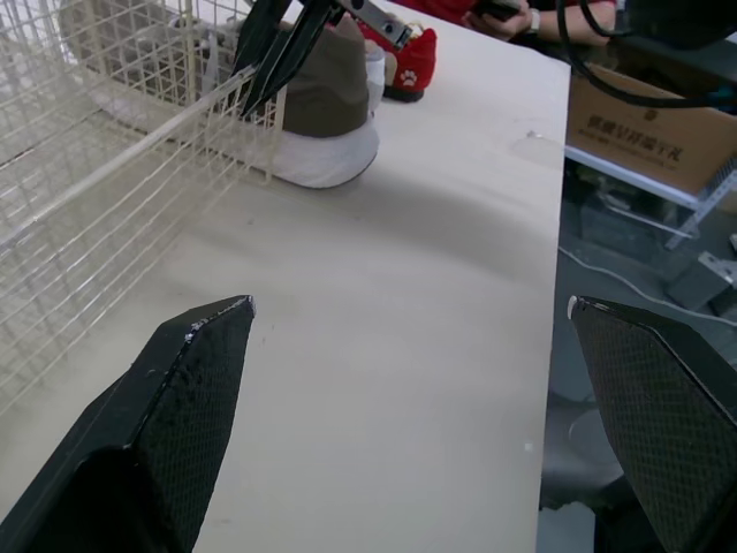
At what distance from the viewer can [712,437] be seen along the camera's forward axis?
0.06 meters

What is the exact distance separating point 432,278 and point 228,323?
22.4cm

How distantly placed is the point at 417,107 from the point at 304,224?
0.21 meters

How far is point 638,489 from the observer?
76mm

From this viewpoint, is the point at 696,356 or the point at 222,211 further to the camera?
the point at 222,211

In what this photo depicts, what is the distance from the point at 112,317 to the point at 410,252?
0.591 ft

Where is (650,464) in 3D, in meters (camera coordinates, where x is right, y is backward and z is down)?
(0.045, -0.073, 0.031)

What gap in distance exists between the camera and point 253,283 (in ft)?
0.85

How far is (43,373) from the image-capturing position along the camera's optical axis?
0.20 meters

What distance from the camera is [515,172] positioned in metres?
0.41

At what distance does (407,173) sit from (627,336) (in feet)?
0.98

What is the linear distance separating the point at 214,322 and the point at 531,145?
1.432 feet

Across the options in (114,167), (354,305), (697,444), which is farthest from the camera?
(354,305)

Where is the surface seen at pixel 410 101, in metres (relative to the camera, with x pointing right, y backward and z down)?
(0.039, -0.449, -0.172)

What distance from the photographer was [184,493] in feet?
0.22

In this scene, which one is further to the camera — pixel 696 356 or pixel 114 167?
pixel 114 167

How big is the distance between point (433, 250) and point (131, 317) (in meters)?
0.19

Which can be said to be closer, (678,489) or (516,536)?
(678,489)

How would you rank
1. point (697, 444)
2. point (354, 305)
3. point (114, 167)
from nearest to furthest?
point (697, 444)
point (114, 167)
point (354, 305)

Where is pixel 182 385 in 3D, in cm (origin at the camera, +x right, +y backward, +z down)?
(-2.7, -6.6, 1.6)

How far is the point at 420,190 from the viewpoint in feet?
1.16

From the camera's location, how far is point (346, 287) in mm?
275

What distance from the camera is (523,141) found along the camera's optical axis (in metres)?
0.45
